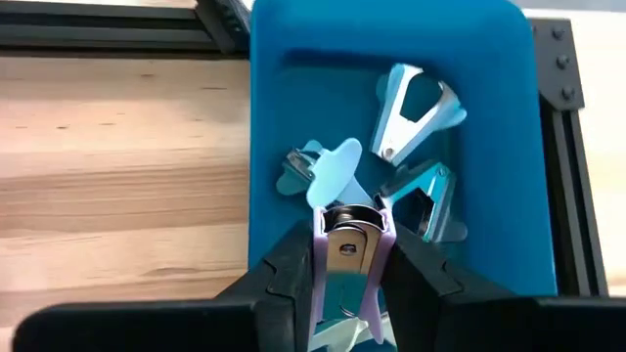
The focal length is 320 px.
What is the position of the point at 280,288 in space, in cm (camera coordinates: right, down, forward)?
(-0.7, 2.2, 6.1)

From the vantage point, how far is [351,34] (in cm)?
16.3

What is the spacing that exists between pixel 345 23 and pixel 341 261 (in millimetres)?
120

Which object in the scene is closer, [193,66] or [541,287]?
[541,287]

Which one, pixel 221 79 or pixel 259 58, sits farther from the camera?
pixel 221 79

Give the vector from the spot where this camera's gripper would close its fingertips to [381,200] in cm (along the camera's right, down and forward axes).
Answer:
(2.4, -0.5, 6.2)

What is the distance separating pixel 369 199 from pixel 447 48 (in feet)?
0.307

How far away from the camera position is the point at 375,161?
0.622ft

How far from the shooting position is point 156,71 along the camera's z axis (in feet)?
0.594

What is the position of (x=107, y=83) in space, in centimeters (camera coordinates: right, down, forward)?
(-11.9, -5.3, 17.6)

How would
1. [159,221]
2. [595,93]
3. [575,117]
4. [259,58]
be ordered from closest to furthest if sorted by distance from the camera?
[259,58] → [159,221] → [575,117] → [595,93]

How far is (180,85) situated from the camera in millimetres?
182

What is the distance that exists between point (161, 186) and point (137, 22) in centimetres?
9.1

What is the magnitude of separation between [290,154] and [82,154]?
114 millimetres

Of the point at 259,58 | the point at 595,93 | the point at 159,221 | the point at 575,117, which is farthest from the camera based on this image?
the point at 595,93

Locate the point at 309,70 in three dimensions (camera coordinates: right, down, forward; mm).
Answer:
(-6, -64, 191)

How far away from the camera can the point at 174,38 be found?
17.4cm

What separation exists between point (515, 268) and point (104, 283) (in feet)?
0.687

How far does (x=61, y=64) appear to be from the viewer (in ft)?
0.569

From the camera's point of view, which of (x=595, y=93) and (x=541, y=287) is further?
(x=595, y=93)

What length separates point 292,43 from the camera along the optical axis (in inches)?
6.55

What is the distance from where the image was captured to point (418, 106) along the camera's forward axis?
18.6 centimetres

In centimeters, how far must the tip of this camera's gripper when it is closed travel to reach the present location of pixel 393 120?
9.2

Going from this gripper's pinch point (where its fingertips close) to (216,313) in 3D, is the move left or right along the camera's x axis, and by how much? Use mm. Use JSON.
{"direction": "left", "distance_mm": 22}

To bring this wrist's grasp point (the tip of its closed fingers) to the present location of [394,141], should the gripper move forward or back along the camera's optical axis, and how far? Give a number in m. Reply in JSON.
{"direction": "forward", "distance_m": 0.071}

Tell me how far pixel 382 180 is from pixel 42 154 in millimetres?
188

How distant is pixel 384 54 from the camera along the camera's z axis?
17.9 cm
